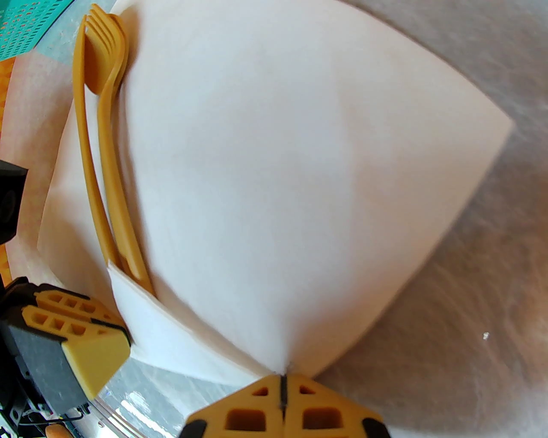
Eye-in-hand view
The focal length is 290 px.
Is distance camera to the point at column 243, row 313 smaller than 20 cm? yes
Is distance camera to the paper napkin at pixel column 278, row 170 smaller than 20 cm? yes
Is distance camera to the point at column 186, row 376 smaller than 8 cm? no
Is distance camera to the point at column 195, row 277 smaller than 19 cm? yes
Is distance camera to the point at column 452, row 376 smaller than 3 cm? no
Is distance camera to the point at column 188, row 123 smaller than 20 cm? yes
